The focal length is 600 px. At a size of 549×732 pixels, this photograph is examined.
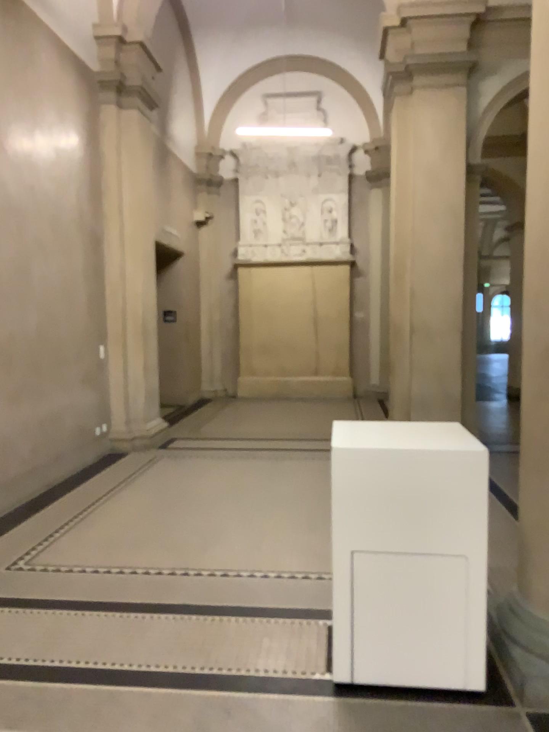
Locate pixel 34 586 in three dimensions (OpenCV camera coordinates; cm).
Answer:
(-136, 125, 340)

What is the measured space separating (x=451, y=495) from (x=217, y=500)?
2.88 meters

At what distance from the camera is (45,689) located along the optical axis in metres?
2.44

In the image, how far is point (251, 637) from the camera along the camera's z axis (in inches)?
111

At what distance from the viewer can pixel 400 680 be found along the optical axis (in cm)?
242

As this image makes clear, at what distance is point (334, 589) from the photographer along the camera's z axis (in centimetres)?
242

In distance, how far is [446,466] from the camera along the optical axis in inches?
92.1

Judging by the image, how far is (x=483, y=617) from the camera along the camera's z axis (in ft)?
7.82

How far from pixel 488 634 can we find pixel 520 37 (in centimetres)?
259

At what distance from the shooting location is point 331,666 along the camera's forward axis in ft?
8.43

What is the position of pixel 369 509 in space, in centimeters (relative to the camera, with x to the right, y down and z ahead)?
(37, 57, 238)

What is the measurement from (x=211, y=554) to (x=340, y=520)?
167 centimetres

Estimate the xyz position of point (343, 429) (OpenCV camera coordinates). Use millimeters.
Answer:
(292, 281, 2613)

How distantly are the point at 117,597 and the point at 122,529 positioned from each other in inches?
41.8

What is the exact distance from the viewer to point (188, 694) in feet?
8.00

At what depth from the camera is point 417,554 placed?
2381 mm
